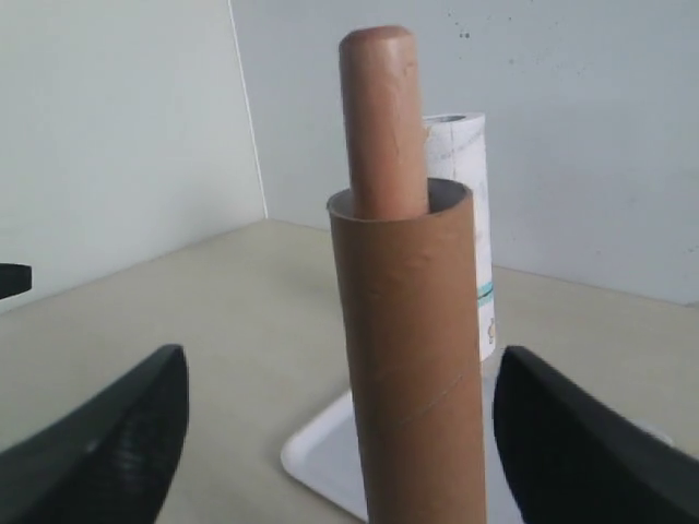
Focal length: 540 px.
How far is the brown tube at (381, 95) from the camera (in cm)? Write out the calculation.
Real size ≈ 5.7 cm
Edge pixels: (375, 27), (393, 218)
Size in the image = sqrt((393 - 375)^2 + (218 - 27)^2) = 192 px
Depth = focal length * real size / size in the image = 540 * 5.7 / 192 = 16.0 cm
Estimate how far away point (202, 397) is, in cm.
56.7
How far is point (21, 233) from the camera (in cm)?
87.7
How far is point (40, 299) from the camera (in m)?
0.91
